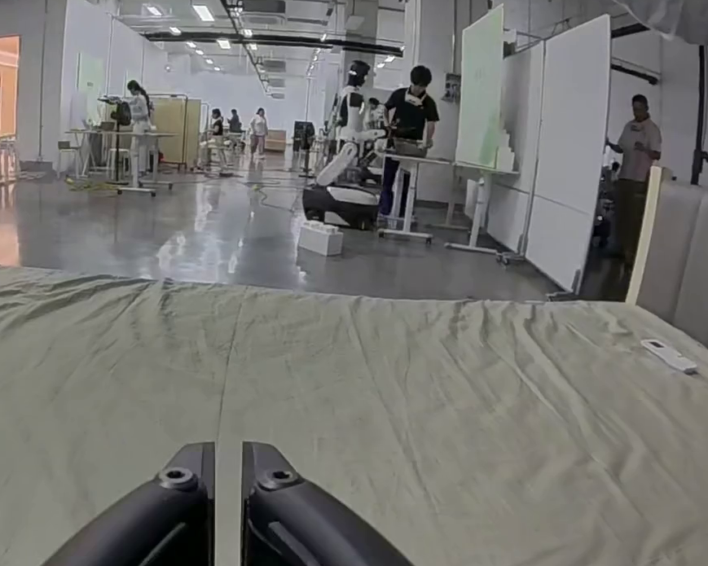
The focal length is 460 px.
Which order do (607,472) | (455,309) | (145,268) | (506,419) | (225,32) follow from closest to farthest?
(607,472)
(506,419)
(455,309)
(145,268)
(225,32)

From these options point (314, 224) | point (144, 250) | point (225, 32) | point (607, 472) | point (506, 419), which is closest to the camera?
point (607, 472)

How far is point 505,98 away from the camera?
13.404 ft

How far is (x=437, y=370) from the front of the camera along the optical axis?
29.71 inches

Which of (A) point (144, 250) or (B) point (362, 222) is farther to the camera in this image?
(B) point (362, 222)

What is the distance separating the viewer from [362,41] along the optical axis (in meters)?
7.02

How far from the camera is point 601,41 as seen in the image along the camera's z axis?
7.962 ft

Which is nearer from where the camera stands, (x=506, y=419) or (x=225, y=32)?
(x=506, y=419)

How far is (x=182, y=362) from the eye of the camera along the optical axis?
25.60 inches

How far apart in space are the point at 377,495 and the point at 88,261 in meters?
2.80

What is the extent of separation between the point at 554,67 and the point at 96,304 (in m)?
3.51

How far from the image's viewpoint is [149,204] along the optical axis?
174.82 inches

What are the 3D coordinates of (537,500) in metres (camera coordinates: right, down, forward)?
(0.218, 0.241, 0.476)

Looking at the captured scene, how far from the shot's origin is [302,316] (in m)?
0.90

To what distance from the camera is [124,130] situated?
536.8cm

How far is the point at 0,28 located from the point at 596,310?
7.99 m

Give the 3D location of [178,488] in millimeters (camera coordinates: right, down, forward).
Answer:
(-32, 41, 81)

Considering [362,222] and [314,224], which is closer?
[314,224]

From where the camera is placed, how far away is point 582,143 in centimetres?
279.2

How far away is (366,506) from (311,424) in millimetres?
148

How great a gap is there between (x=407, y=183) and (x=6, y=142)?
5313mm

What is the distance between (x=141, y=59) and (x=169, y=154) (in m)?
1.74

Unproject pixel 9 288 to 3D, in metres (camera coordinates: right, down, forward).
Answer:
(-0.696, 0.024, 0.766)
